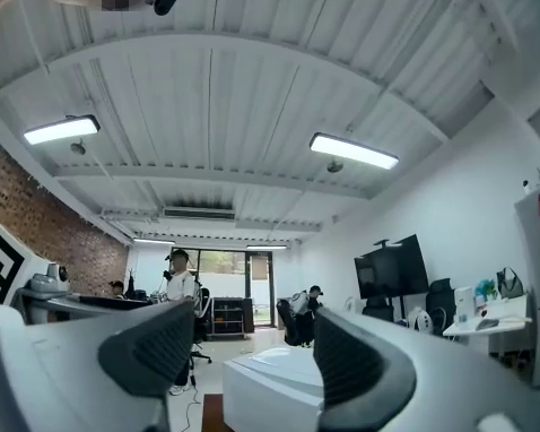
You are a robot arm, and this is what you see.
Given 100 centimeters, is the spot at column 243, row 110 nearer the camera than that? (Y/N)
N
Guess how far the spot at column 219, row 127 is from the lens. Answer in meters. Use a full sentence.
The spot at column 219, row 127 has a depth from the camera of 2.092 meters.
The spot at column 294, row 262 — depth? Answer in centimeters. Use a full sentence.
From the lens, the spot at column 294, row 262 is about 514.5 centimeters away.
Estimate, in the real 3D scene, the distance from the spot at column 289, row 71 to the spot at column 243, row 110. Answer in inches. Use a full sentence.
The actual distance between the spot at column 289, row 71 and the spot at column 243, row 110 is close to 27.9 inches.
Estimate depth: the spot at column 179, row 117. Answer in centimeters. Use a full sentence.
The spot at column 179, row 117 is at a depth of 186.0 centimeters.
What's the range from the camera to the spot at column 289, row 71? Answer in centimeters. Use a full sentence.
Seen from the camera, the spot at column 289, row 71 lies at a depth of 152.9 centimeters.
